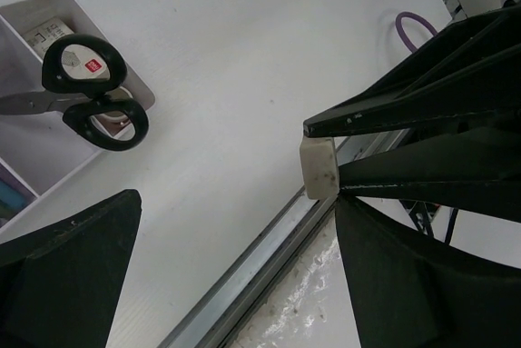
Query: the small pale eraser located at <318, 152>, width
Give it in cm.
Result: around 1.2 centimeters
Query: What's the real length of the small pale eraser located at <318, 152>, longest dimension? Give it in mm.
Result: around 22 millimeters
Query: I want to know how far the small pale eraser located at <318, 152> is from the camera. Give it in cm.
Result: around 12.5 centimeters
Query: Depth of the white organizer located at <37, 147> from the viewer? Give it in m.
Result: around 0.265 meters
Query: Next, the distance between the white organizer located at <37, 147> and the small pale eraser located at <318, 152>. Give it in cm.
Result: around 23.1 centimeters
